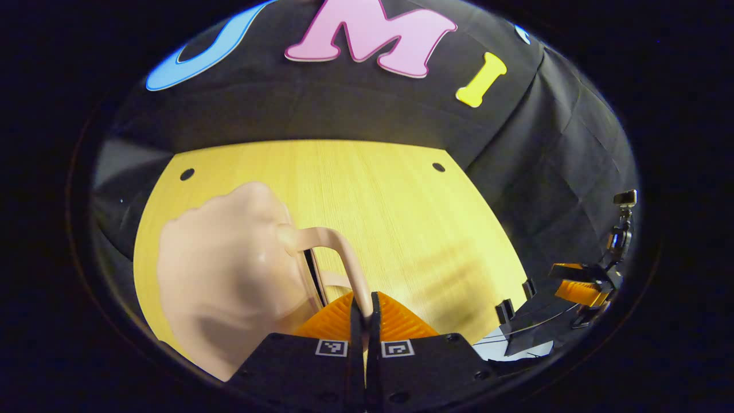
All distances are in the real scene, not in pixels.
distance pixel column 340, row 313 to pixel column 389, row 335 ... 1.5 inches
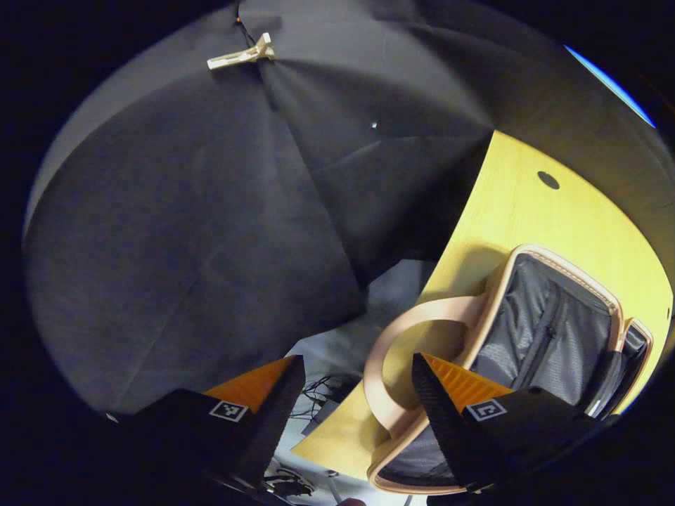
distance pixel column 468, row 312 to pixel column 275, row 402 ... 7.0 inches
